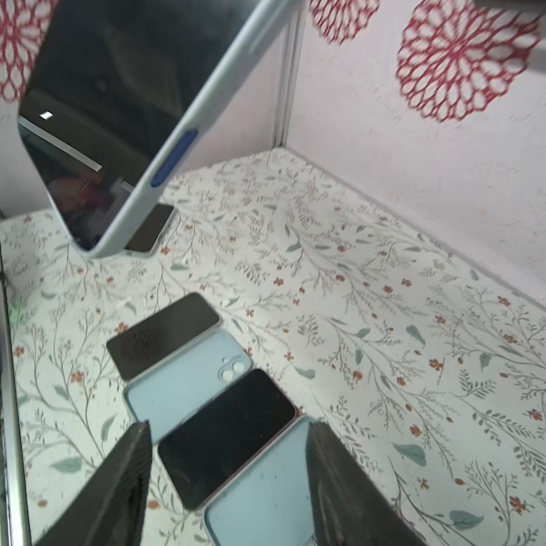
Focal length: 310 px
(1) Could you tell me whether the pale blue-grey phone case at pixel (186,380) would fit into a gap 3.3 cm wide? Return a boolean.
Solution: False
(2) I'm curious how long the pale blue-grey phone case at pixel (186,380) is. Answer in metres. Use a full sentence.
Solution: From one end to the other, the pale blue-grey phone case at pixel (186,380) is roughly 0.150 m.
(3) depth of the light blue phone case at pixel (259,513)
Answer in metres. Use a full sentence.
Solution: The z-distance from the camera to the light blue phone case at pixel (259,513) is 0.289 m.
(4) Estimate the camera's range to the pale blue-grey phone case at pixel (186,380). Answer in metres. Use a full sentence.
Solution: The pale blue-grey phone case at pixel (186,380) appears at a camera distance of 0.378 m.
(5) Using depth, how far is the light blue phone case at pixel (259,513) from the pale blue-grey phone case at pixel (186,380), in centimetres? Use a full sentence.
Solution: The vector from the light blue phone case at pixel (259,513) to the pale blue-grey phone case at pixel (186,380) has a length of 14.9 cm.
